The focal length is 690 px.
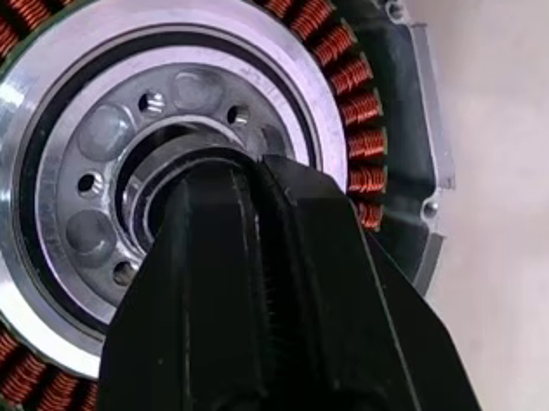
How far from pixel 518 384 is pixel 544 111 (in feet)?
0.193

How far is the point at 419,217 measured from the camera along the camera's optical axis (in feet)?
0.382

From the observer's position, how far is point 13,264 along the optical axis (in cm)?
9.7

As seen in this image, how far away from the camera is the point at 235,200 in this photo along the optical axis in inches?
2.95

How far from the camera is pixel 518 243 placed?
15.0 cm

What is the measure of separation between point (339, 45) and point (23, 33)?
1.93 inches

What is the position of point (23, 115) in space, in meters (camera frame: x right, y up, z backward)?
(-0.036, 0.013, -0.093)

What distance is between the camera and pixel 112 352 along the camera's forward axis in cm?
6.2

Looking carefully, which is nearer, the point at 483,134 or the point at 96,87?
the point at 96,87

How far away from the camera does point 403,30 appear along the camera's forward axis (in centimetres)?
10.5

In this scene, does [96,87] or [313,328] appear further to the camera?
[96,87]

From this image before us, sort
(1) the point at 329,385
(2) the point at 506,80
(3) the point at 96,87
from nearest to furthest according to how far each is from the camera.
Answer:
(1) the point at 329,385 < (3) the point at 96,87 < (2) the point at 506,80

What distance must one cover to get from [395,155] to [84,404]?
6.3cm

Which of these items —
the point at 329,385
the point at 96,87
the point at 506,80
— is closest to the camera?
the point at 329,385

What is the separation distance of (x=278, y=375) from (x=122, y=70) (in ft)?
0.174

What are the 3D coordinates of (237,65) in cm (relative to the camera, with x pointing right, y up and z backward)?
(-0.6, 2.2, -10.4)

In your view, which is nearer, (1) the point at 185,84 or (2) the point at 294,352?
(2) the point at 294,352

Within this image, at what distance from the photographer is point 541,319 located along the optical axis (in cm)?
15.8

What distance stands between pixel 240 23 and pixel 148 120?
0.067ft

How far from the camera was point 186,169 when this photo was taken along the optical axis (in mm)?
96

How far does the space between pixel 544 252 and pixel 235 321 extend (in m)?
0.110

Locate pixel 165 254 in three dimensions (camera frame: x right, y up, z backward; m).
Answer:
(-0.011, -0.005, -0.069)

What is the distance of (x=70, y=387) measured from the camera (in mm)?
104
